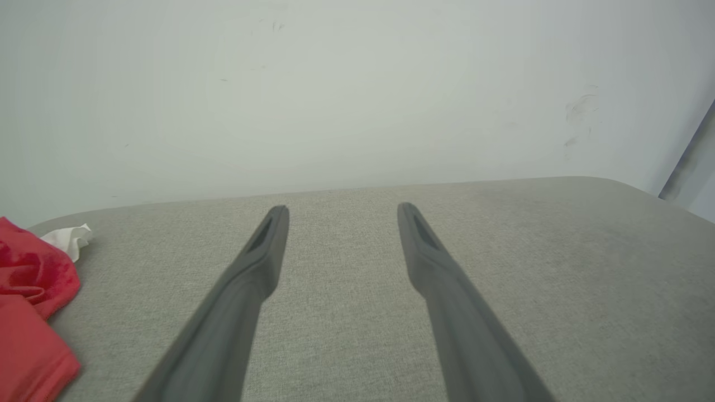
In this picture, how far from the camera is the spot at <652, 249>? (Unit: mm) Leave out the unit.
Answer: 327
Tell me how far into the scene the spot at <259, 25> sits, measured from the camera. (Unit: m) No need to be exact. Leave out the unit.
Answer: 0.48
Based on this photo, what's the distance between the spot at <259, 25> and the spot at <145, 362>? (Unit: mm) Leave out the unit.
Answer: 511
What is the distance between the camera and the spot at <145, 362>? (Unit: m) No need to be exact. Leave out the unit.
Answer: 0.20
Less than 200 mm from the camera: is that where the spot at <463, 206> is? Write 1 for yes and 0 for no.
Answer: 0
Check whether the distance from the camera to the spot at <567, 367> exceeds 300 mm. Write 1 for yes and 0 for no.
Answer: 0
